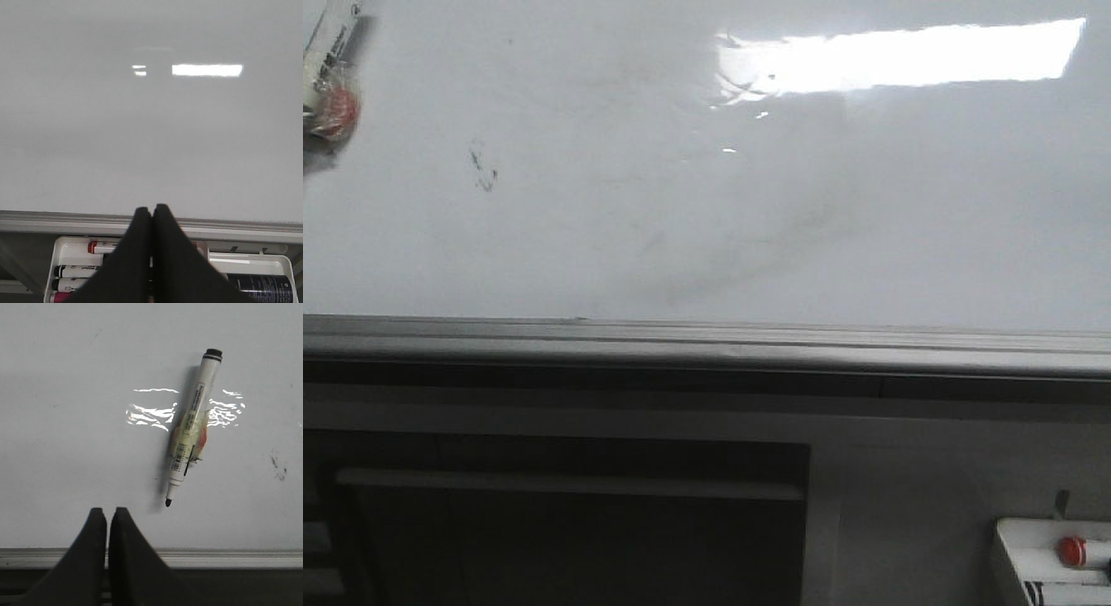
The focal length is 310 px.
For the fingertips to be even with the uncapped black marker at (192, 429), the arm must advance 14.1 cm.
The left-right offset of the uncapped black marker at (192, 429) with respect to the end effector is 7.0 cm to the right.
